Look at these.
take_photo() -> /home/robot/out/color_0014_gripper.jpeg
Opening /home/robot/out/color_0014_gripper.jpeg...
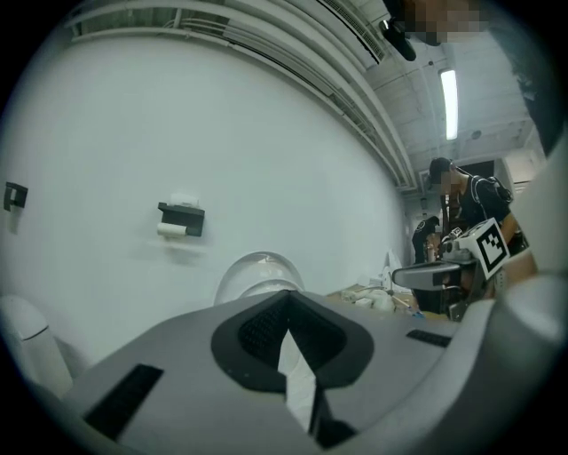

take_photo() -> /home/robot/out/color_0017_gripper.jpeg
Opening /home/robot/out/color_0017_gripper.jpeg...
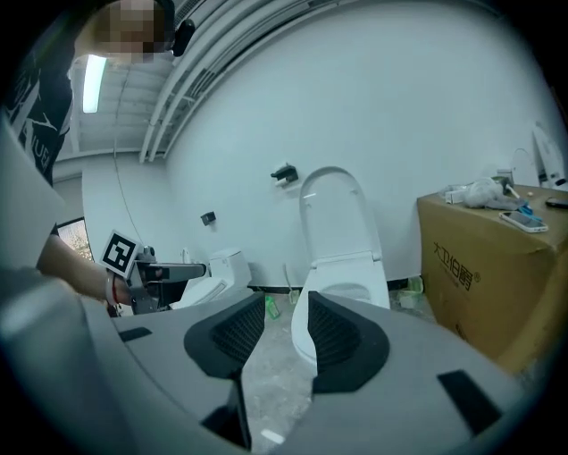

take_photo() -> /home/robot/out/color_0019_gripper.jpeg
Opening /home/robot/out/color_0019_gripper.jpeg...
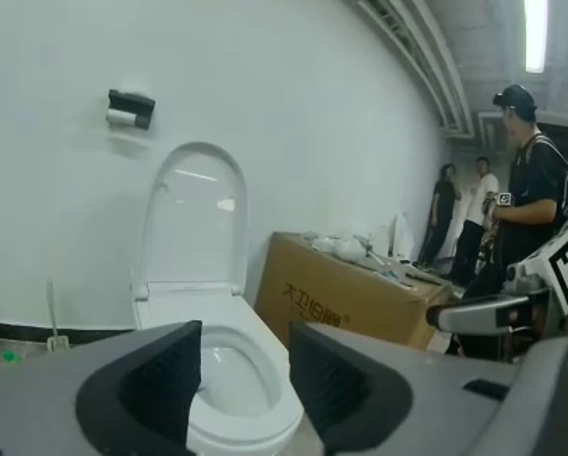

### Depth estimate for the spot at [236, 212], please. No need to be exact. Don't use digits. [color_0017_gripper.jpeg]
one hundred thirty-four centimetres

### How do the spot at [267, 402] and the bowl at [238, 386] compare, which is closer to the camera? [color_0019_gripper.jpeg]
the spot at [267, 402]

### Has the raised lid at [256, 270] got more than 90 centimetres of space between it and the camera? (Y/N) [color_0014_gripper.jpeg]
N

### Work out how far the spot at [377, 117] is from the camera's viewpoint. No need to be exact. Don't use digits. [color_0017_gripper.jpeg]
sixty-one centimetres

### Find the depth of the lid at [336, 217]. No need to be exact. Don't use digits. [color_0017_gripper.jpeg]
sixty-nine centimetres

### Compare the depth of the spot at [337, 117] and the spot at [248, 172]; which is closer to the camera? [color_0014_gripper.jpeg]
the spot at [248, 172]

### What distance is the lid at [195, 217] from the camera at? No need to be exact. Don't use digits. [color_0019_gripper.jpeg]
sixty-seven centimetres

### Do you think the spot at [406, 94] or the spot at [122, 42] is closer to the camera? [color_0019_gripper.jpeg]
the spot at [122, 42]

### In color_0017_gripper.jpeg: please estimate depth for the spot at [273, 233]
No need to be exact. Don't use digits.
one hundred nineteen centimetres

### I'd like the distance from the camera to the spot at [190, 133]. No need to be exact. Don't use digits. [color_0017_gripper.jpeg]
one hundred forty-one centimetres

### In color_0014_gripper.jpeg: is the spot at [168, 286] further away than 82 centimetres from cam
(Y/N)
N

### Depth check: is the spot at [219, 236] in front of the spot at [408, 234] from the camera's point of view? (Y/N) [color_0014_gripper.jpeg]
Y

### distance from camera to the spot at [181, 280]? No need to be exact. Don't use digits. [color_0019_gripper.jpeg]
sixty-five centimetres

